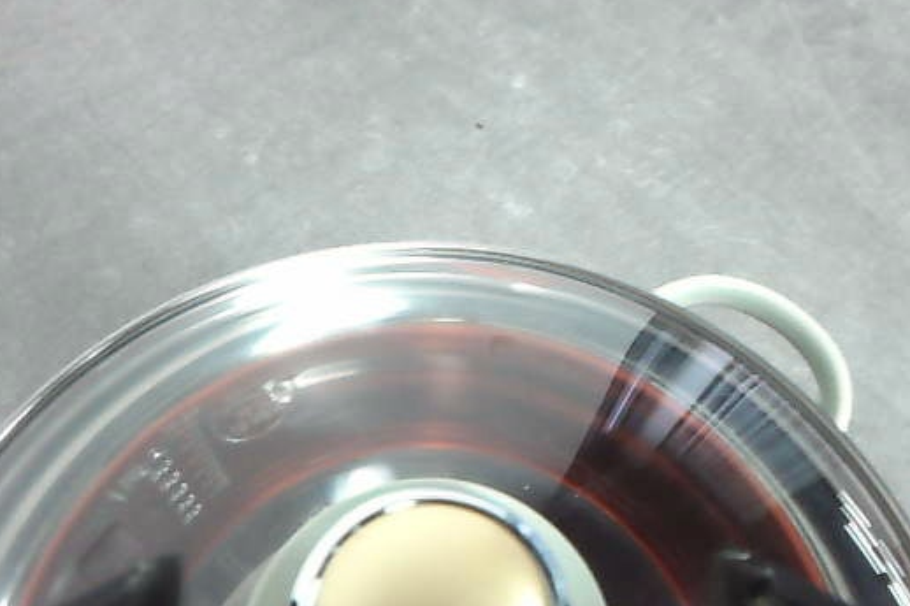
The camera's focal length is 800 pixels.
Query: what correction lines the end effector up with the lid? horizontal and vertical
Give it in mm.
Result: 7 mm left and 8 mm up, roughly.
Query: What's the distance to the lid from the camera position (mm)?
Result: The lid sits about 147 mm away.
